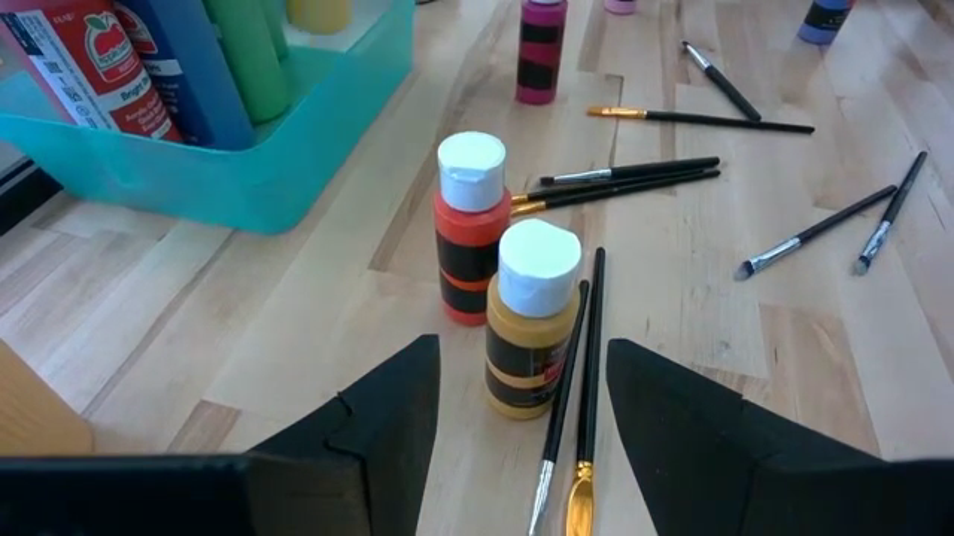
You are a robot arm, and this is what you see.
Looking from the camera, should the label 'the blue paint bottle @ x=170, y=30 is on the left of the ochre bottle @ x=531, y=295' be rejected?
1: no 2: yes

1

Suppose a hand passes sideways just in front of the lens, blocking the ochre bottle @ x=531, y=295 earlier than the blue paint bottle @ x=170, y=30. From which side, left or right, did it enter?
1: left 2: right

2

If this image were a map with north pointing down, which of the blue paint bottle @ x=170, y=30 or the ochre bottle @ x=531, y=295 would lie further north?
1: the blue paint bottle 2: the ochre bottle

2

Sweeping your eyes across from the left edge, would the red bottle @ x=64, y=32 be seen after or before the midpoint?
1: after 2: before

2

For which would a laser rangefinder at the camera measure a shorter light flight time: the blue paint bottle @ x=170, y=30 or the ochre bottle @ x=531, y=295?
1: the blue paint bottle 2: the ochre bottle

2

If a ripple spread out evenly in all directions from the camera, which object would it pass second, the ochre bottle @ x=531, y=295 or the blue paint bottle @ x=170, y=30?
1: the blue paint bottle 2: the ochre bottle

1

